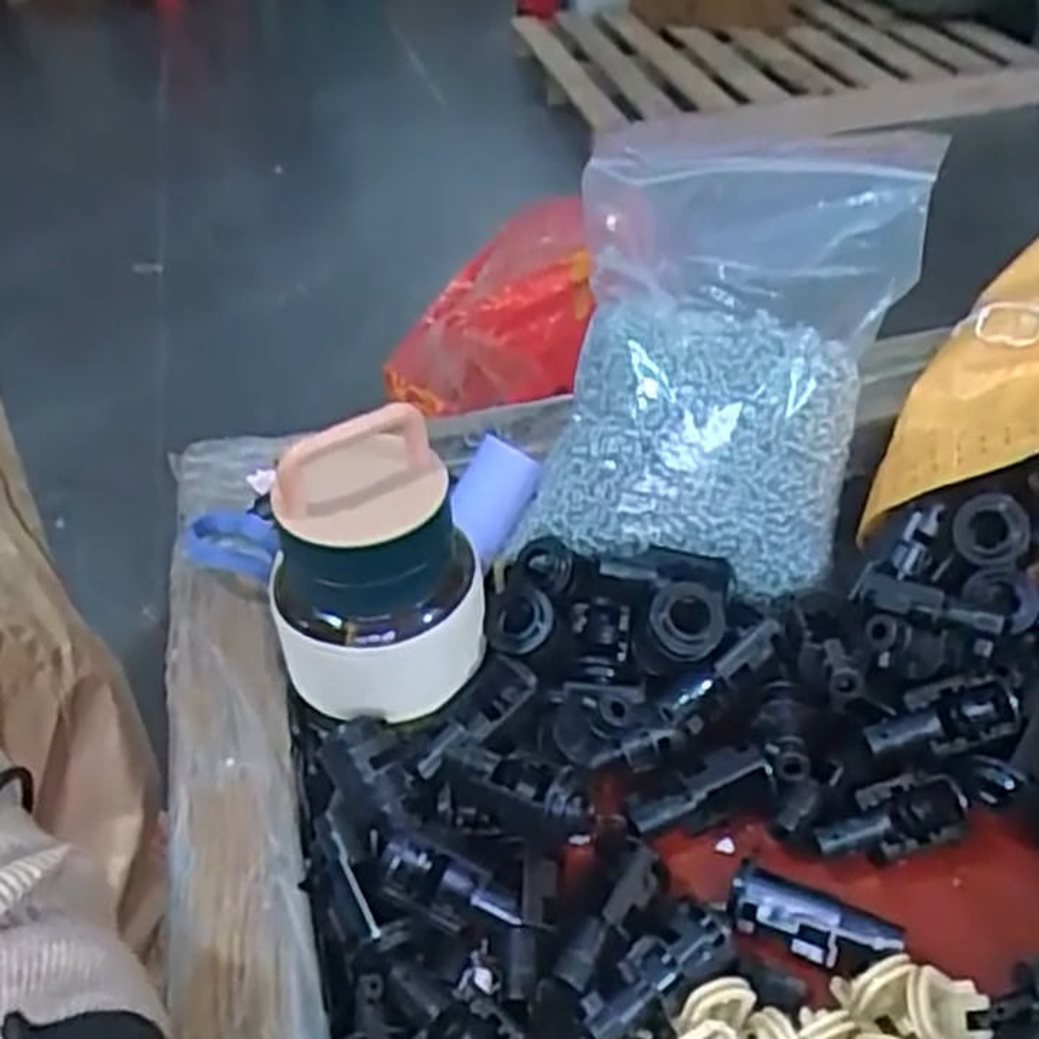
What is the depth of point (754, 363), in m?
0.376
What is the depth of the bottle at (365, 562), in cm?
37.3
